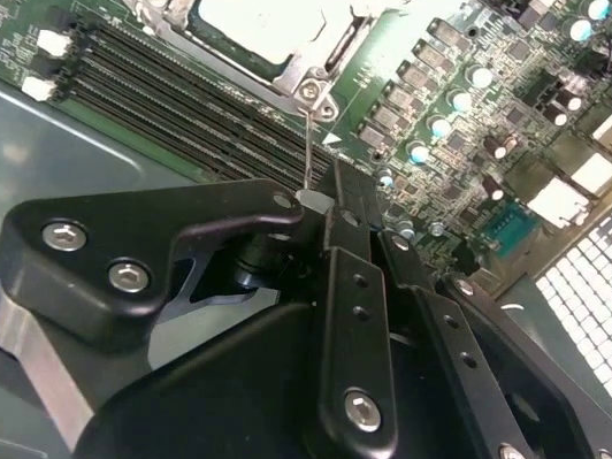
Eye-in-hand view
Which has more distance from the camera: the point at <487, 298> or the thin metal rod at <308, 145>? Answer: The thin metal rod at <308, 145>
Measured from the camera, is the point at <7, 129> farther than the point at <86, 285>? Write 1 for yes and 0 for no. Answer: 1
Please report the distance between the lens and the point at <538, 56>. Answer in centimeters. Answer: Around 19.1 cm
